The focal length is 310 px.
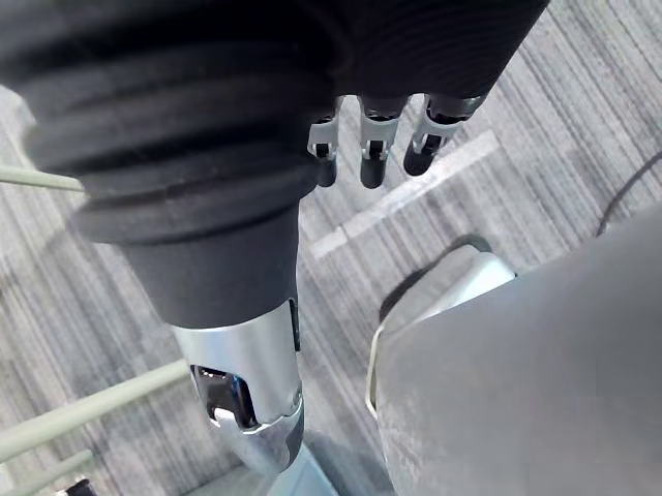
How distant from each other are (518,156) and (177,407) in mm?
691

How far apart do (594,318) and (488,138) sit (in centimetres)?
41.7

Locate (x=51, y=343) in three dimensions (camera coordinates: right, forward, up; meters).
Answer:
(-0.559, 0.640, -0.173)

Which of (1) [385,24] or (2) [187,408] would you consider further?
(2) [187,408]

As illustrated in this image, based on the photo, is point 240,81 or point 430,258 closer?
point 240,81

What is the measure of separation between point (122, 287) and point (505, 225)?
661 millimetres

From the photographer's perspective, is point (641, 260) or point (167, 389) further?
point (167, 389)

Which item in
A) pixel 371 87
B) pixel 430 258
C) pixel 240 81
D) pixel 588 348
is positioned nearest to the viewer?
pixel 240 81

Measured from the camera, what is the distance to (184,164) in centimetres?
4.6

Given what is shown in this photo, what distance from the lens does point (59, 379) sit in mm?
640

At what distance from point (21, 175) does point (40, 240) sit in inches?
9.00

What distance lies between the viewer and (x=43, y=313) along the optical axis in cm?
64.1

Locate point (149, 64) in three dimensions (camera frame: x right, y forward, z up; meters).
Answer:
(-0.022, 0.039, 0.024)

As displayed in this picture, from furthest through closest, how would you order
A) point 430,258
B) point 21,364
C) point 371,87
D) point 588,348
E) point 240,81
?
1. point 21,364
2. point 430,258
3. point 588,348
4. point 371,87
5. point 240,81

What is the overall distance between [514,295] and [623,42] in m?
0.498

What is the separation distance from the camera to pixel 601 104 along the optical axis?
407 mm

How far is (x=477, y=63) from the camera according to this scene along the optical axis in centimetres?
6.6

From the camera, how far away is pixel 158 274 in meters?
0.055

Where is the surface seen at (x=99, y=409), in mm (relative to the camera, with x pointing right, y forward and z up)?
(-267, 373, -180)

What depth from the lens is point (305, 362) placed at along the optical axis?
51.9cm

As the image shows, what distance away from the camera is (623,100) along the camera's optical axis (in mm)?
400

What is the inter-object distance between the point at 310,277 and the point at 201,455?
38.6 centimetres

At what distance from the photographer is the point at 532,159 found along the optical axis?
1.408ft
